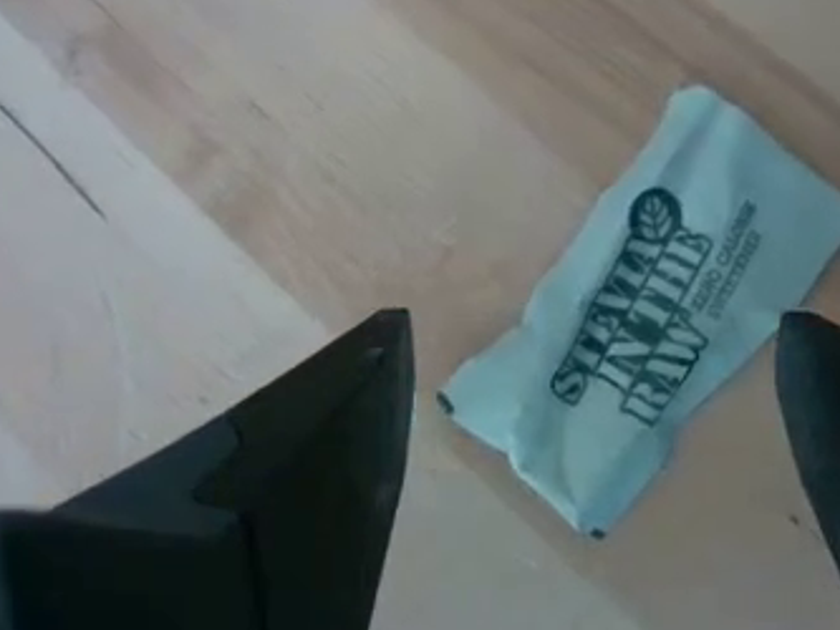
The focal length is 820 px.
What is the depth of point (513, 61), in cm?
12.8
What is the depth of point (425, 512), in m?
0.120
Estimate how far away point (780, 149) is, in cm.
12.0
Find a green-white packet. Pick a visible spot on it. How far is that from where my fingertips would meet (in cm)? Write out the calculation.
Where the fingertips would meet: pixel (599, 347), depth ~ 11.0 cm
Green-white packet: pixel (715, 230), depth ~ 11.9 cm
Forward = object depth - fingertip depth = 11.9 - 11.0 = 0.9 cm
Right of the fingertips ~ 1.8 cm
Down from the fingertips ~ -1.5 cm
Straight-line distance = sqrt(forward**2 + right**2 + down**2) = sqrt(0.9**2 + 1.8**2 + (-1.5)**2) = 2.5 cm
